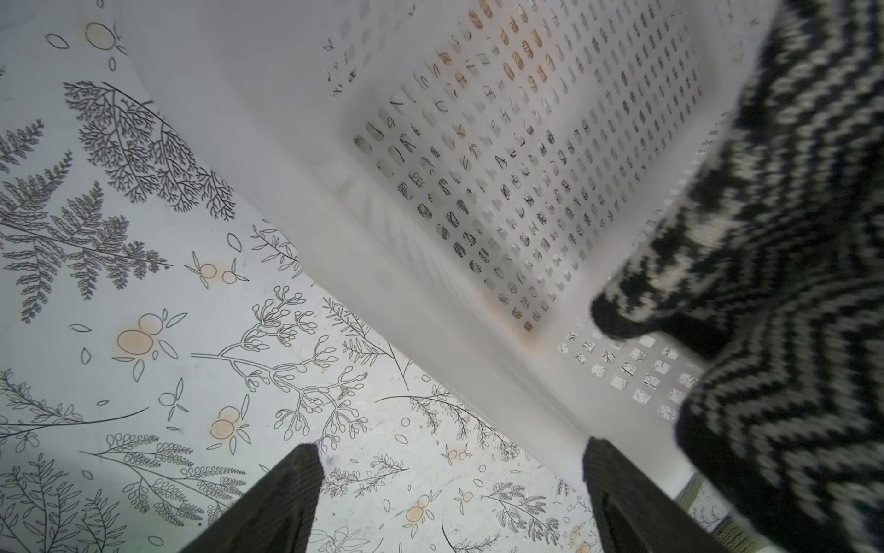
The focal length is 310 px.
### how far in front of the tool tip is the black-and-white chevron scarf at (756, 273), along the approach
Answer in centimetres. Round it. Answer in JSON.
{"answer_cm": 5}

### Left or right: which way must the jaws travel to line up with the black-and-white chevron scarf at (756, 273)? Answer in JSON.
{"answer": "right"}

